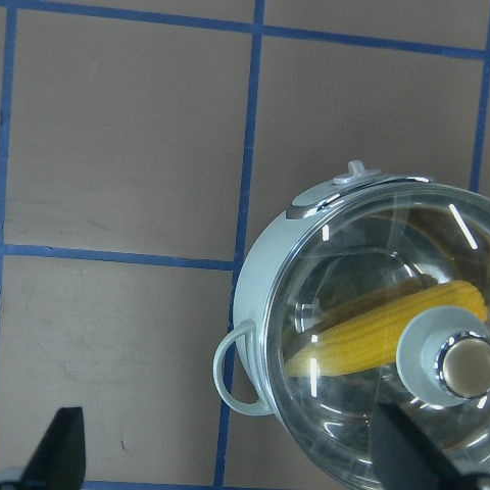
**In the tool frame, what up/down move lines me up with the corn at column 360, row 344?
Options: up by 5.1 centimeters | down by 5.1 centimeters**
down by 5.1 centimeters

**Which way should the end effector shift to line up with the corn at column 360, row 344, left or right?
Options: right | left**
right

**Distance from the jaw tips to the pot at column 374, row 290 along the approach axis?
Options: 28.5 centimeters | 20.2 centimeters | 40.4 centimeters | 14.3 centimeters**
28.5 centimeters

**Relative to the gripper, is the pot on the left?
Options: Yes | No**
No

